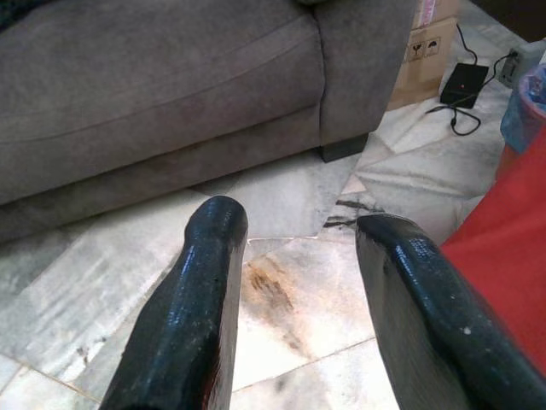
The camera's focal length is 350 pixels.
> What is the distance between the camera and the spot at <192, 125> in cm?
71.7 cm, roughly.
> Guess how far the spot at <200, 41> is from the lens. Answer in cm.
The spot at <200, 41> sits about 65.3 cm away.
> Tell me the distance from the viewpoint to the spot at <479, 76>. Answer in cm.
113.4 cm from the camera.
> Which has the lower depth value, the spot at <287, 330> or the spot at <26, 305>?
That would be the spot at <287, 330>.
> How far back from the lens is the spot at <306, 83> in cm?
That's 73.3 cm.
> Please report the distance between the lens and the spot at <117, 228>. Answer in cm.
Roughly 92.3 cm.
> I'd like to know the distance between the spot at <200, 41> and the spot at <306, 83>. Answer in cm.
About 23.0 cm, straight-line.
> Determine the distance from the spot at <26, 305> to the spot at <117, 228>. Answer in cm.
Straight line: 26.4 cm.
